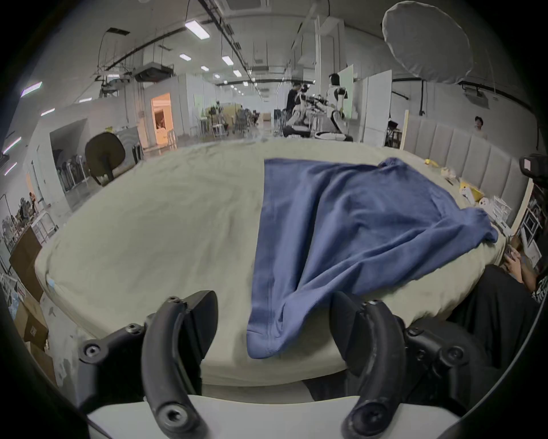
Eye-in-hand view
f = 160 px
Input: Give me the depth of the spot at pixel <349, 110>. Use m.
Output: 3.015
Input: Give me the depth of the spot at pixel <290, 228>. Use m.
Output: 0.218
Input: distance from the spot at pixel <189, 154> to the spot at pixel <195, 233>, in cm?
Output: 64.5
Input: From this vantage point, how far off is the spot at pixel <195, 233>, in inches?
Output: 8.8
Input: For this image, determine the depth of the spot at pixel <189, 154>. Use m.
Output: 0.685
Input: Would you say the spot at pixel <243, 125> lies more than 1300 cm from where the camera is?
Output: No.
